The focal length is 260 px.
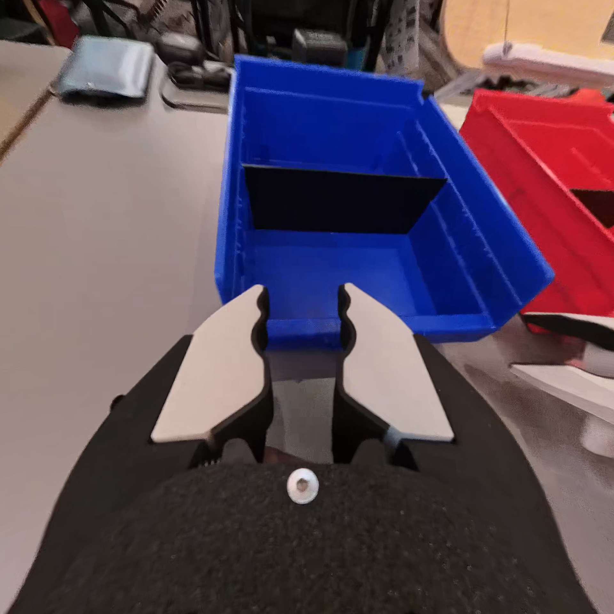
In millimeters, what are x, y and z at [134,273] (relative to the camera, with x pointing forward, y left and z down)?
(245, 164, -32)

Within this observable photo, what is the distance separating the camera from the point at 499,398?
230mm

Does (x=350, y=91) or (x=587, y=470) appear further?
(x=350, y=91)

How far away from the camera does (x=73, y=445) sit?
176 mm

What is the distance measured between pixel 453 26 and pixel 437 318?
34.8cm

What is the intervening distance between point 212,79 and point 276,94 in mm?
217

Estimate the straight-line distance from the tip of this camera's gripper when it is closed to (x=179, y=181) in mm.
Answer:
271

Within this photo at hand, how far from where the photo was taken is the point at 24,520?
0.509 feet

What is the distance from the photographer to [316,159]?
1.156 feet

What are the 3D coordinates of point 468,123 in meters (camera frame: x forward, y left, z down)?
(0.326, -0.204, -0.232)

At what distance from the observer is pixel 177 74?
0.40m

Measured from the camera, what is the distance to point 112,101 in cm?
37.7

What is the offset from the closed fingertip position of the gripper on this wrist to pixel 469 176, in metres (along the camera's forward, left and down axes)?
(0.090, -0.149, -0.108)

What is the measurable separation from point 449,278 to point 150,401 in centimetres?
26.2

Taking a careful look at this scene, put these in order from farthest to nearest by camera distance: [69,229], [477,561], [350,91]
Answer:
[350,91]
[69,229]
[477,561]

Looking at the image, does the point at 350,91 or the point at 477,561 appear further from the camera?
the point at 350,91

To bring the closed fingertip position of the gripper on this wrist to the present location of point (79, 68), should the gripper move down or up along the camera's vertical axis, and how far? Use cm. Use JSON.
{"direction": "up", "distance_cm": 33.7}

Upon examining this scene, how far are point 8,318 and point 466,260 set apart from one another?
39.3 centimetres

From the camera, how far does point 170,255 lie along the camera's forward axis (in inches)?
10.26

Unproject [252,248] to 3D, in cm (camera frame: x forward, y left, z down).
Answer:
(27.1, 5.7, -6.1)

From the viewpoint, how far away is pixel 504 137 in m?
0.28

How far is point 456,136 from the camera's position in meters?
0.25

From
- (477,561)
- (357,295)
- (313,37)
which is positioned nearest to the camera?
(477,561)

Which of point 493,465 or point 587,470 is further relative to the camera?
point 587,470

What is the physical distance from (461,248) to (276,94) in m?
0.25

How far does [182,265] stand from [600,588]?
1.321ft

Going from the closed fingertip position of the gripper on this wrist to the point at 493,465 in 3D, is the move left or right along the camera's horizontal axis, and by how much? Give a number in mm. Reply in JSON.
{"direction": "right", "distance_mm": 42}
